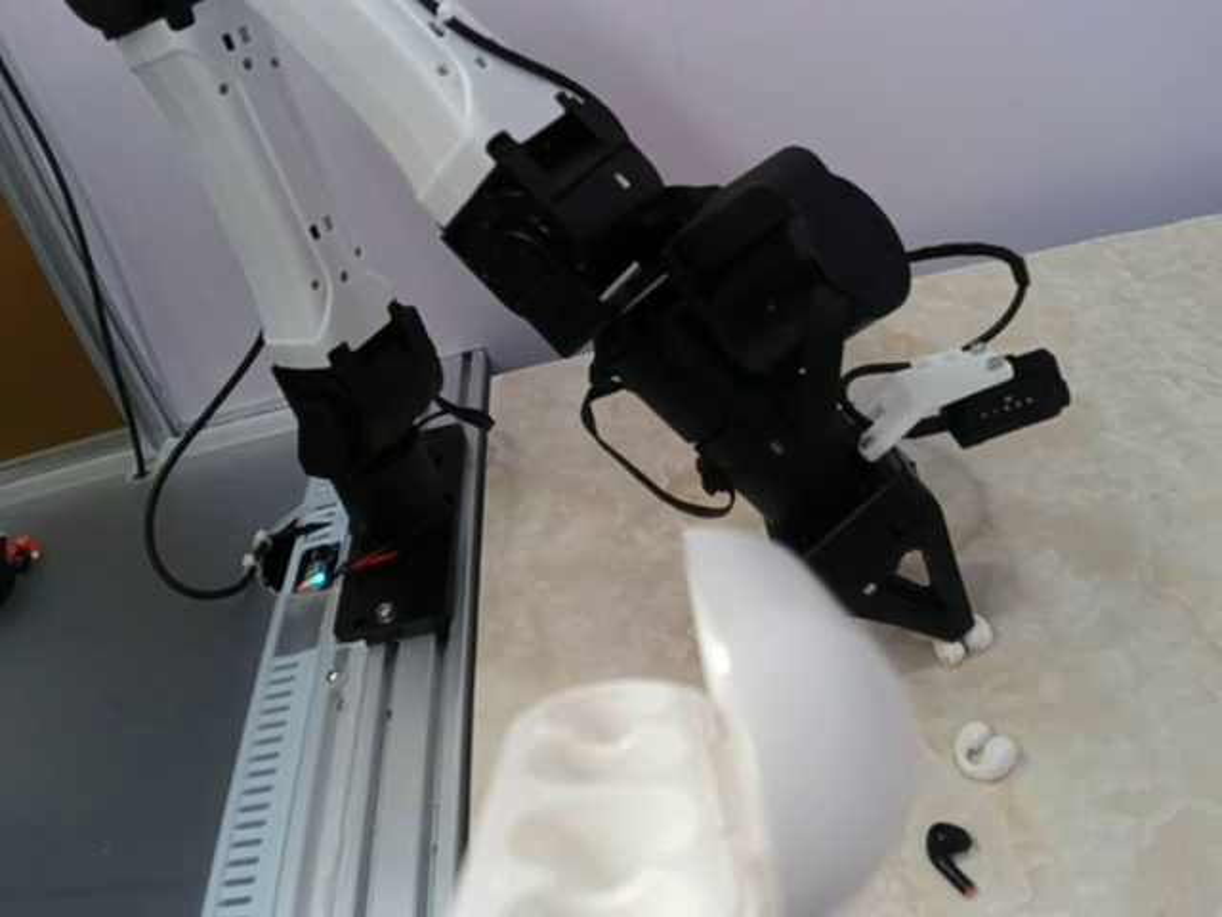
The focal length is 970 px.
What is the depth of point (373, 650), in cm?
54.0
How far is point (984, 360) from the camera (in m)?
0.399
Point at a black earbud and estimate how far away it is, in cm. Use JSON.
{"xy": [948, 841], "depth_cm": 36.4}
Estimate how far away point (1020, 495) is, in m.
0.518
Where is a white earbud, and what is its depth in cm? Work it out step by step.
Position in the image: (986, 755)
Opposite edges: (956, 738), (1011, 770)
Span in pixels = √((1011 − 956)² + (770 − 738)²) = 64 px
True span ≈ 2.7 cm
Depth = focal length × true span / span in pixels = 970 × 2.7 / 64 = 40.9 cm
